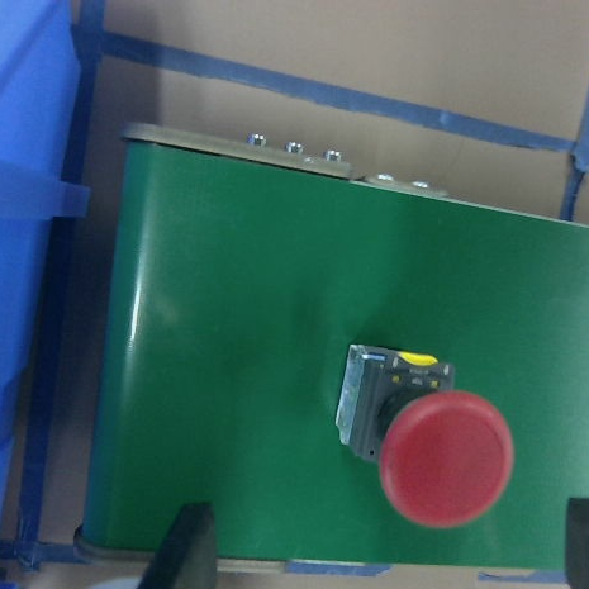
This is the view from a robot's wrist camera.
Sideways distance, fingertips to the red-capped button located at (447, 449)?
20 millimetres right

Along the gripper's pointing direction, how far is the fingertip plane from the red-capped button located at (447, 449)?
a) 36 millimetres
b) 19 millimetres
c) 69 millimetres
b) 19 millimetres

